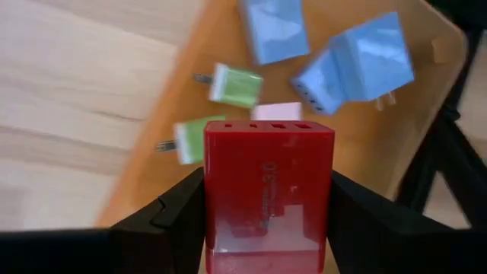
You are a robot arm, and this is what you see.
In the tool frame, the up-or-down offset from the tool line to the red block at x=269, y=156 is 2.1 cm up.
